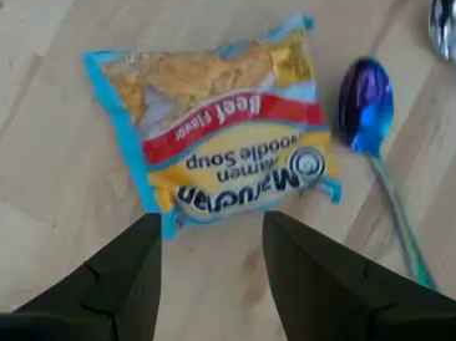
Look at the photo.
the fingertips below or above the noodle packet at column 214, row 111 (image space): below
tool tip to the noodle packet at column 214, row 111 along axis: 4.4 inches
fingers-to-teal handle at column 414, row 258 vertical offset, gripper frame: down 4.4 inches
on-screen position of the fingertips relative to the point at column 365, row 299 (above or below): above
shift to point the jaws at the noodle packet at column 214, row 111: right 0.5 inches and up 0.2 inches
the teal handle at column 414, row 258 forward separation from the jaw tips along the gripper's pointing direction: 5.8 inches
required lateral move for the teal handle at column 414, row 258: right
